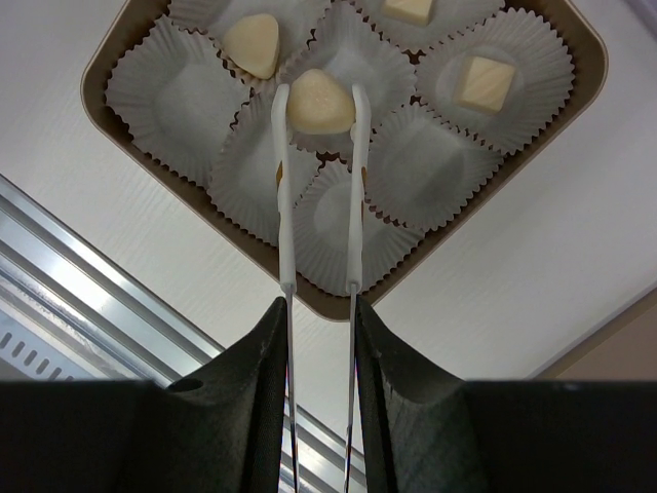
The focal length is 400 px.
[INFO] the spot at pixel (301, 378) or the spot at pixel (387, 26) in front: the spot at pixel (387, 26)
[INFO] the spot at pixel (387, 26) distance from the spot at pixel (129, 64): 13.5 cm
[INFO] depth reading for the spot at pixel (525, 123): 20.9 cm
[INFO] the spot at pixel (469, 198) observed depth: 21.4 cm
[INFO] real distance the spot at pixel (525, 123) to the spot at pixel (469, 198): 4.8 cm
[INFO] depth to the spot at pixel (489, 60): 20.7 cm
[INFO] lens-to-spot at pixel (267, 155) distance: 22.9 cm
